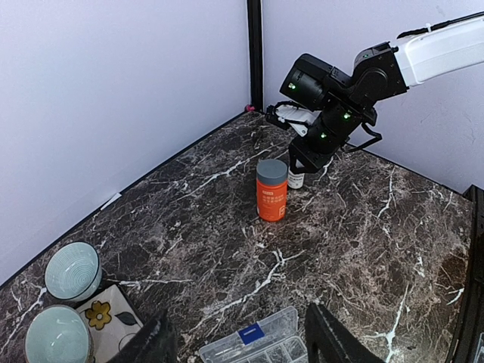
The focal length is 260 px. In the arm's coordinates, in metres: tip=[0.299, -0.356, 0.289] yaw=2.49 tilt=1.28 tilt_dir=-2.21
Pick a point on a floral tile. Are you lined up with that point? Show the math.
Floral tile: at (113, 323)
Where the gripper would land, going straight down: below the picture
Gap right in the picture: about -0.205 m
Gap up in the picture: about 0.075 m
Picture right, in the arm's axes = (cos(yaw), sin(yaw)) = (cos(2.49), sin(2.49)) = (-0.795, 0.606)
Picture up, in the arm's axes = (-sin(yaw), cos(yaw)) = (-0.606, -0.795)
Move = gap right * picture right + gap up * picture up = -0.205 * (-0.795, 0.606) + 0.075 * (-0.606, -0.795) = (0.118, -0.184) m
Target = tip + move = (0.299, -0.356) + (0.118, -0.184) = (0.417, -0.540) m
Length of the move = sqrt(0.118^2 + (-0.184)^2) = 0.219 m
Lined up (within 0.02 m)? 0.219 >= 0.02, so no
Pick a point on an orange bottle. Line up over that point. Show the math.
Orange bottle: at (271, 169)
Where the gripper would land, going straight down: below the picture
Gap right in the picture: about 0.046 m
Gap up in the picture: about 0.297 m
Picture right, in the arm's axes = (cos(yaw), sin(yaw)) = (cos(2.49), sin(2.49)) = (-0.795, 0.606)
Picture up, in the arm's axes = (-sin(yaw), cos(yaw)) = (-0.606, -0.795)
Move = gap right * picture right + gap up * picture up = 0.046 * (-0.795, 0.606) + 0.297 * (-0.606, -0.795) = (-0.217, -0.208) m
Target = tip + move = (0.299, -0.356) + (-0.217, -0.208) = (0.082, -0.564) m
Length of the move = sqrt((-0.217)^2 + (-0.208)^2) = 0.301 m
Lined up already (within 0.02 m)? 0.301 >= 0.02, so no
